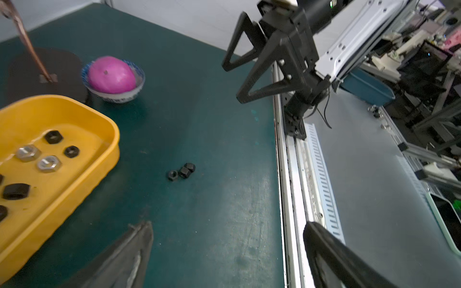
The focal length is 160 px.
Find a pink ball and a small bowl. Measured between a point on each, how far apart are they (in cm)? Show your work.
Pink ball: pixel (111, 76), depth ≈ 31.0 cm
Small bowl: pixel (120, 97), depth ≈ 33.3 cm
Offset in the image plane ≈ 3.3 cm
Depth offset = 33.3 - 31.0 = 2.3 cm
Straight-line distance = √(offset in the image plane² + depth offset²) = √(3.3² + 2.3²) = 4.0 cm
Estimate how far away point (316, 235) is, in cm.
8.4
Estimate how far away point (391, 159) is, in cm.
55.8
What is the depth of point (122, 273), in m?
0.070
